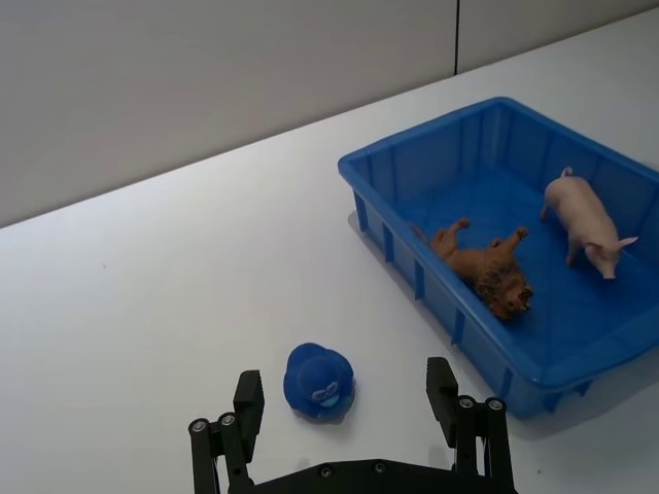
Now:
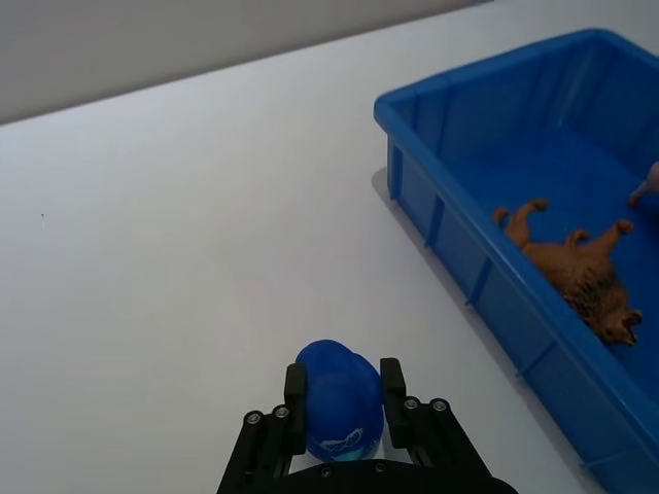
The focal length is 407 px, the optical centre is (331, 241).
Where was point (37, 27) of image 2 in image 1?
[103, 134]
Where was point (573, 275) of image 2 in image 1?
[483, 267]
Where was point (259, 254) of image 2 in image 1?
[265, 278]
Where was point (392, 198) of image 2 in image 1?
[363, 230]
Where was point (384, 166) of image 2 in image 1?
[355, 208]
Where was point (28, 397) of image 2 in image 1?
[106, 383]
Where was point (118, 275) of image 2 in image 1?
[164, 299]
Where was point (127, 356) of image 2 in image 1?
[172, 352]
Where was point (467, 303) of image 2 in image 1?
[416, 299]
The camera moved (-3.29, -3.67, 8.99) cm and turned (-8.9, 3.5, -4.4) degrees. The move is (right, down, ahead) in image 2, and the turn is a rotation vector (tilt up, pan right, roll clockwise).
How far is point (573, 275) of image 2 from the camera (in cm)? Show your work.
In image 1: (483, 267)
Lens distortion: small
Corrected for the turn = (483, 267) rotated by (8.9, -3.5, 4.4) degrees = (455, 214)
Disparity in x = 455 - 573 = -118 px
Pixels from centre = 455 - 331 = 124 px
Depth = (focal length * move right - pixels from centre * move ahead) / disparity = (407 * (-3.29) - 124 * 8.99) / (-118) = (-1339.03 - 1114.76) / (-118) = -2453.79 / (-118) = 20.8 cm
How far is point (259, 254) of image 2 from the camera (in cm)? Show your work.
In image 1: (265, 278)
Lens distortion: small
Corrected for the turn = (265, 278) rotated by (8.9, -3.5, 4.4) degrees = (239, 209)
Disparity in y = 209 - 254 = -45 px
Pixels from centre = 209 - 241 = -32 px
Depth = (focal length * move down - pixels from centre * move ahead) / disparity = (407 * (-3.67) - (-32) * 8.99) / (-45) = (-1493.69 - (-287.68)) / (-45) = -1206.01 / (-45) = 26.8 cm
